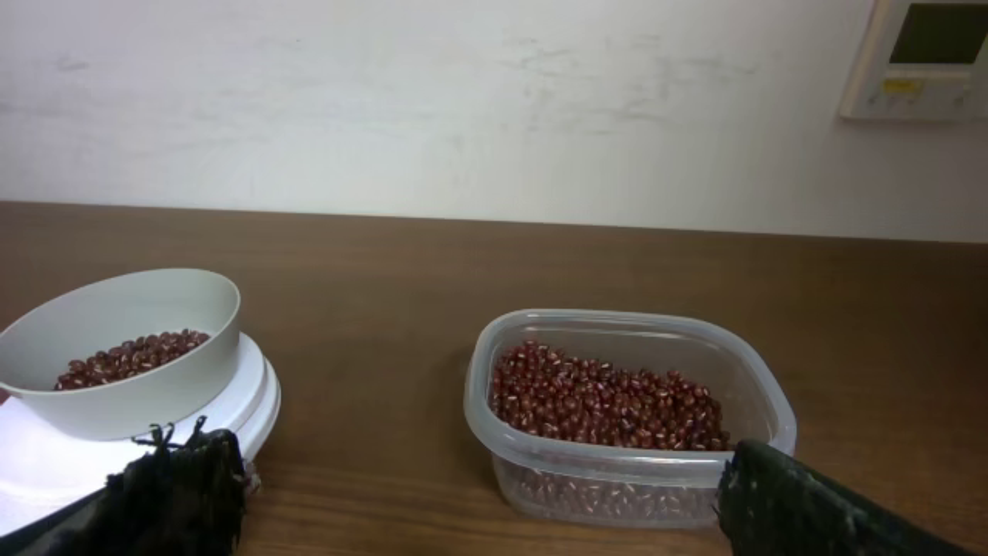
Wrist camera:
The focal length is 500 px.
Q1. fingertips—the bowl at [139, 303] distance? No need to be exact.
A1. 13 inches

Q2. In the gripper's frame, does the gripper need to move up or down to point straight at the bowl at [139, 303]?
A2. down

